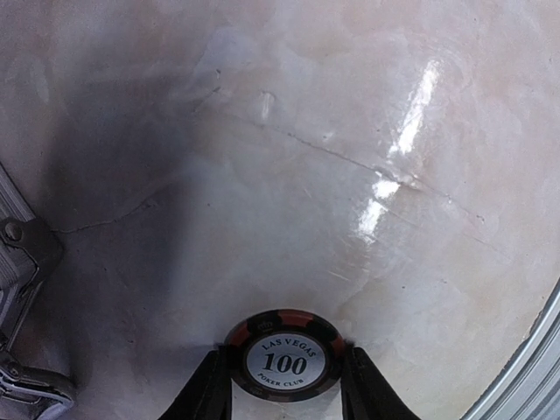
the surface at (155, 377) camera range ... 9.9 centimeters.
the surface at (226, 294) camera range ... 9.0 centimeters.
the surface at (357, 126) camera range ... 7.8 centimeters.
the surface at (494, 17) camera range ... 6.9 centimeters.
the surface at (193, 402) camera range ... 6.3 centimeters.
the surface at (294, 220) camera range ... 8.5 centimeters.
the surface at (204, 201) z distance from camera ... 8.3 centimeters.
